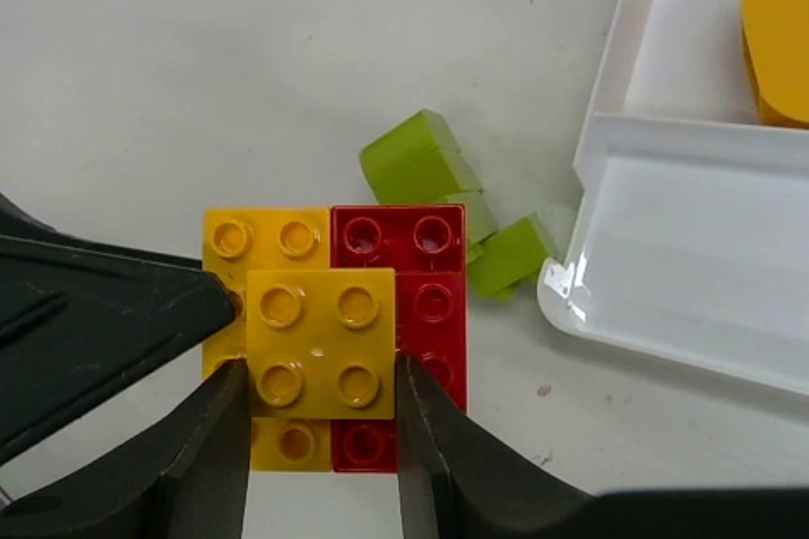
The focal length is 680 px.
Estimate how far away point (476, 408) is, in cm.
28.0
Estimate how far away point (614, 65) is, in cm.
25.1
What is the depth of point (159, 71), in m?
0.425
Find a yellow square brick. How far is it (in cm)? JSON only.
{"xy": [320, 327], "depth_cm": 14.1}
